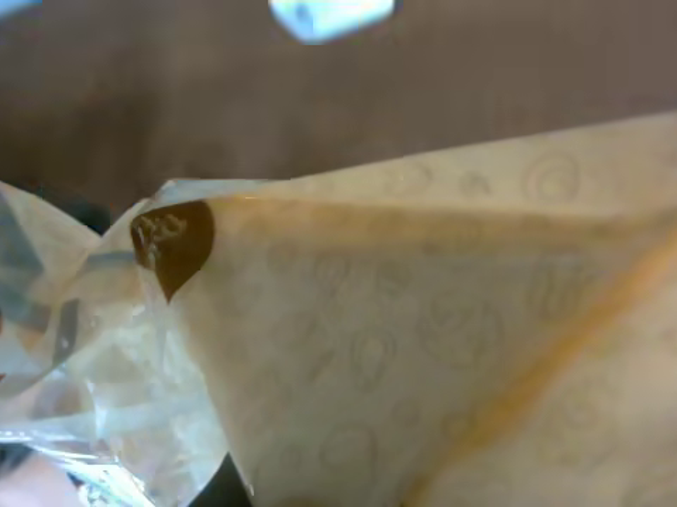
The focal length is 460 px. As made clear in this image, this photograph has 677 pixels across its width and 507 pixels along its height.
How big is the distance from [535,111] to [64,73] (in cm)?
56.5

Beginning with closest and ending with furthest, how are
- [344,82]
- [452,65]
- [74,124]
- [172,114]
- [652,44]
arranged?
[652,44] → [452,65] → [344,82] → [172,114] → [74,124]

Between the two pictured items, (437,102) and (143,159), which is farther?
(143,159)

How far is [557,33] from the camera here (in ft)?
1.044

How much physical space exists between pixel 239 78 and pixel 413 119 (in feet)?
0.608

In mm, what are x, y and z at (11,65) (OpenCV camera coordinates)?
(-470, -271, 622)

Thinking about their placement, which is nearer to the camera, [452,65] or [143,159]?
[452,65]

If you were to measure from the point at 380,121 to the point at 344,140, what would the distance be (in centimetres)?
3.5

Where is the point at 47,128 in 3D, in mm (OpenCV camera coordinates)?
(-401, -172, 600)

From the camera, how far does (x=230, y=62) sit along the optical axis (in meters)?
0.446

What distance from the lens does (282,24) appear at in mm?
414

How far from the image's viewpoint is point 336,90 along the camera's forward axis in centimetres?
39.8

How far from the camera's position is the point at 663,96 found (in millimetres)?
297

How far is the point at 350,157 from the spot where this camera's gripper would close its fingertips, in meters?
0.327

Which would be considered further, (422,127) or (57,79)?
(57,79)

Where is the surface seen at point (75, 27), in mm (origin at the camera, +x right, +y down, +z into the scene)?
(-329, -284, 547)

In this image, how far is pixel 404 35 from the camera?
0.365 metres

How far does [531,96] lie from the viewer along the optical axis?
33.1cm

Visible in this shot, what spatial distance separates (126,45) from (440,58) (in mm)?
370

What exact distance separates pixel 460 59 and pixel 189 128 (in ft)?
0.928

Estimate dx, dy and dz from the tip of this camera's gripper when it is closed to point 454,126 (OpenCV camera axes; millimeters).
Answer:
(95, -132, 262)

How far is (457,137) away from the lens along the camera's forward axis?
357mm

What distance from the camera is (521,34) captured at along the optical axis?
1.077 ft

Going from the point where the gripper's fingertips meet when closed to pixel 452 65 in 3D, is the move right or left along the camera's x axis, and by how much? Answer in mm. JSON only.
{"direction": "right", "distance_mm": 92}

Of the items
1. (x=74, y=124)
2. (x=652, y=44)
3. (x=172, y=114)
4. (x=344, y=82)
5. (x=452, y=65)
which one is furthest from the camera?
(x=74, y=124)

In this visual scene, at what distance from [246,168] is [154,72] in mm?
167
